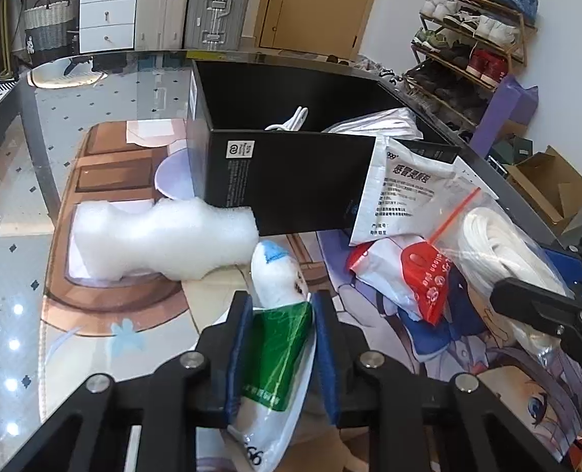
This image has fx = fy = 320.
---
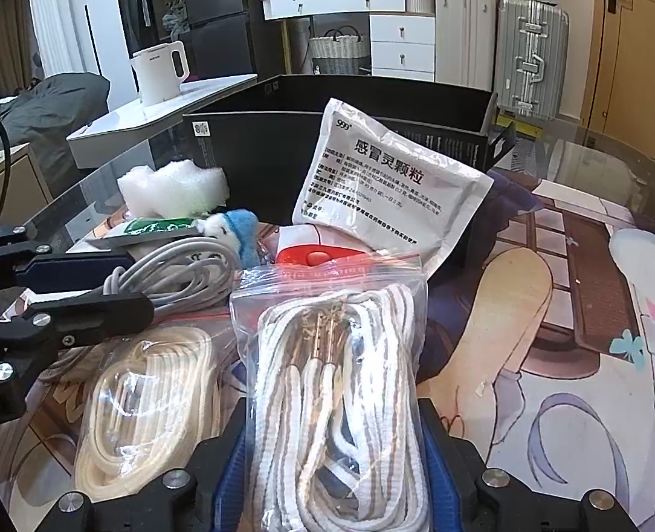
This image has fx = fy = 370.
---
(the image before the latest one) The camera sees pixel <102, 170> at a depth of 20.3 centimetres.
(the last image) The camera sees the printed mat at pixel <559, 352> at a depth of 14.1 centimetres.
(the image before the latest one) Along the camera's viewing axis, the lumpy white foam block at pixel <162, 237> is 13.8 centimetres out.
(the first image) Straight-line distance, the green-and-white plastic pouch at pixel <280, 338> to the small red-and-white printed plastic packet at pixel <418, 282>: 10.0 centimetres.
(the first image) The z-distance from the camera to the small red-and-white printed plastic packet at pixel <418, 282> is 17.0 centimetres.
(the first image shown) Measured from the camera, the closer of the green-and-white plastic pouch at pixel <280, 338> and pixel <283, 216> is the green-and-white plastic pouch at pixel <280, 338>.
